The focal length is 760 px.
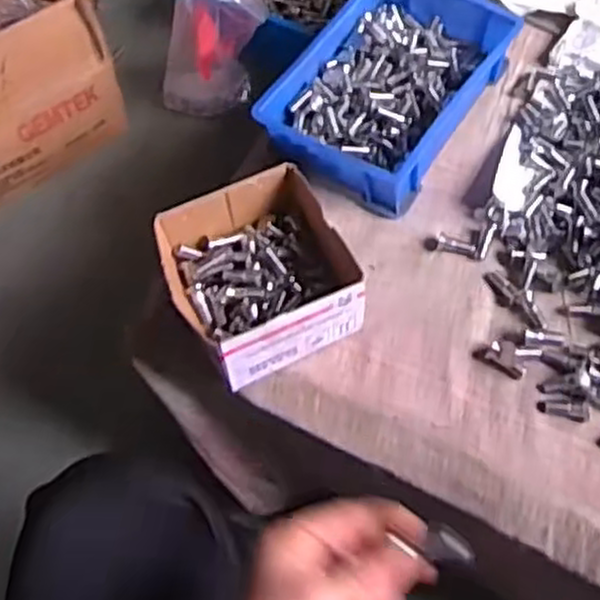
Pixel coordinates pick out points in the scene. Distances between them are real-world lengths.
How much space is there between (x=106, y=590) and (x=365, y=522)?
6.83 inches

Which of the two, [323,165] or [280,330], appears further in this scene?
[323,165]

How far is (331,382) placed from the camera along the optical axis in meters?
0.675

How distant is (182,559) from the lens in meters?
0.548

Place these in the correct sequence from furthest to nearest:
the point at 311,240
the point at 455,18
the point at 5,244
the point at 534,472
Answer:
the point at 5,244 > the point at 455,18 > the point at 311,240 > the point at 534,472

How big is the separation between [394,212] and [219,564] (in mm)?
347

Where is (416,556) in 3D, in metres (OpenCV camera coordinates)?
(0.063, 0.132, 0.436)

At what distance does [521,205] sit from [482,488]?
0.275m

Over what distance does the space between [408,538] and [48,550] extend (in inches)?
8.97

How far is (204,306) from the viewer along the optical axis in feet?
2.308

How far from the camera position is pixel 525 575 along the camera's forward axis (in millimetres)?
774

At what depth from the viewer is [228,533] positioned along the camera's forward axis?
58.2cm

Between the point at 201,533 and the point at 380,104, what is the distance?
43.4 centimetres

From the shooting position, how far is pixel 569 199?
72.9 centimetres

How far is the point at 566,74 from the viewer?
32.06 inches

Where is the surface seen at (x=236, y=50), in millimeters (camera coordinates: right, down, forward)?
(-104, -406, 1203)

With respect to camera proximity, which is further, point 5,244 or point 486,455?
point 5,244

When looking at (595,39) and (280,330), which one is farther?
(595,39)

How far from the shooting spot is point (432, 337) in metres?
0.690

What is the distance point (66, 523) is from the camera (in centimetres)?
52.3

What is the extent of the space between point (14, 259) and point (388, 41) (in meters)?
0.712

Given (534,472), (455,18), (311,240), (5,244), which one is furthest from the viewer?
(5,244)

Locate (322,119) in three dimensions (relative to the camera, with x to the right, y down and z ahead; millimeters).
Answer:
(23, -187, 772)
